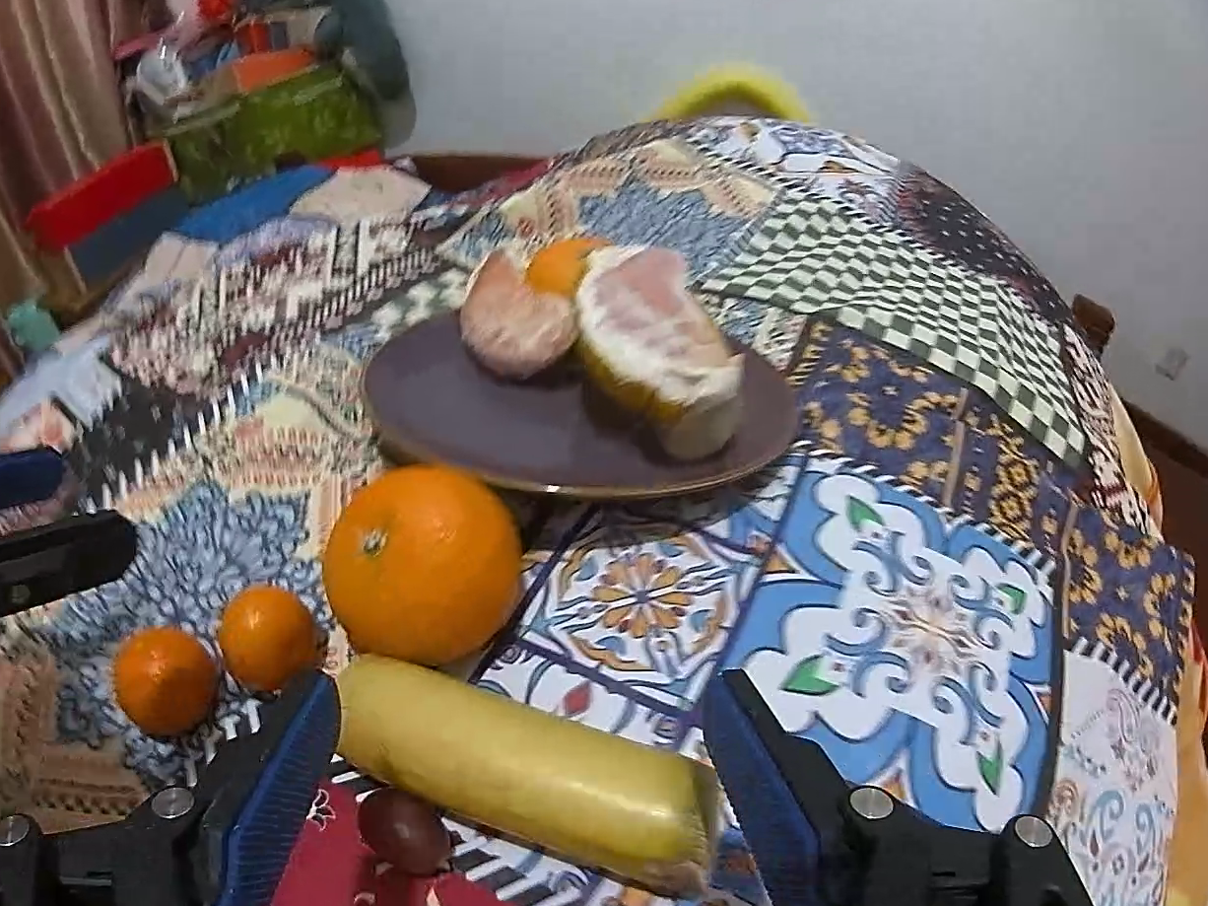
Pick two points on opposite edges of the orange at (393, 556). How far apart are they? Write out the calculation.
Actual span ≈ 6.1 cm
Endpoints: (325, 543), (520, 581)
Apparent span = √((520 - 325)² + (581 - 543)²) = 199 px
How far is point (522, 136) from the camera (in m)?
1.33
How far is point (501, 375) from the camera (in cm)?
28.8
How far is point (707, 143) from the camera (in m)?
0.43
